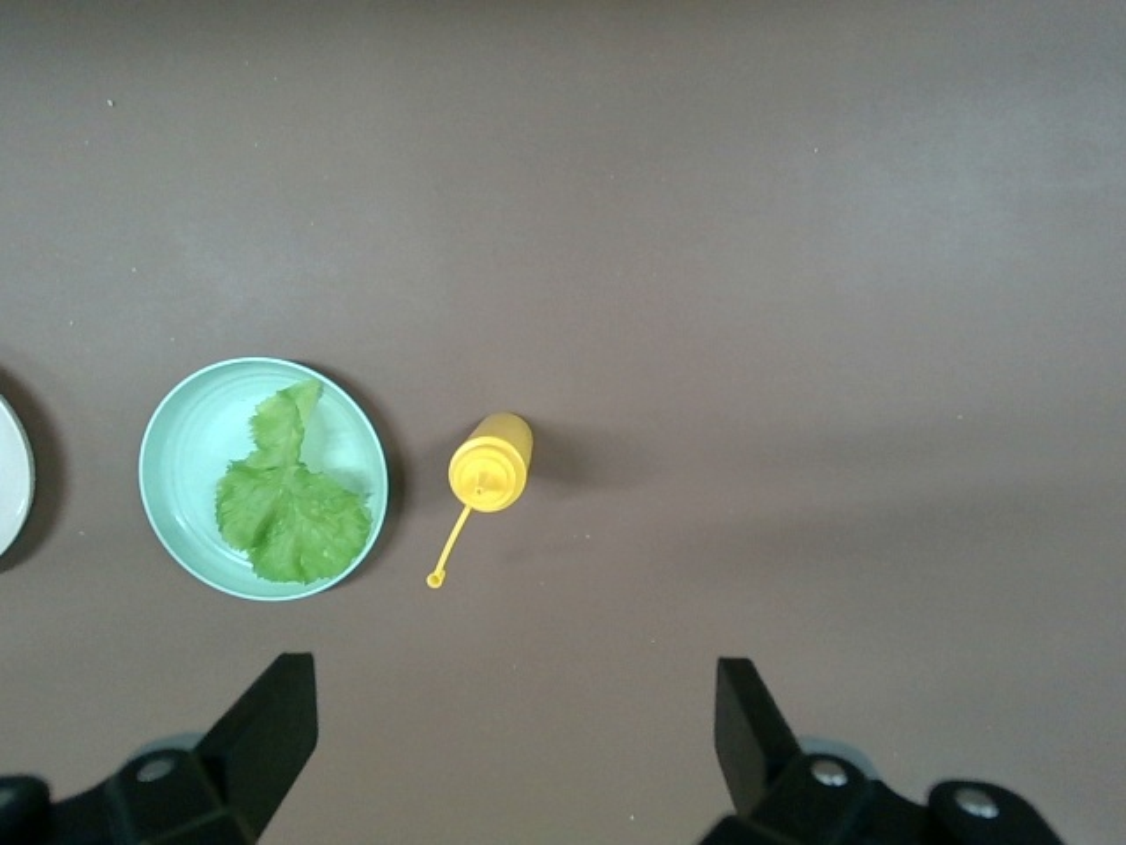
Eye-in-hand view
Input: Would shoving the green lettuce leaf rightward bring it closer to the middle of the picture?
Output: yes
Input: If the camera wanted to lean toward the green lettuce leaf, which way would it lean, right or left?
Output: left
